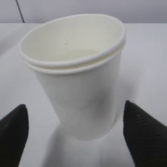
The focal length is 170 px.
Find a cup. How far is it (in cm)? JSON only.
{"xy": [76, 87], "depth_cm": 10.8}
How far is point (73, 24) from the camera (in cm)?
15.8
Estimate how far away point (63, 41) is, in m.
0.163
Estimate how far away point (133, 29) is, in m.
0.330
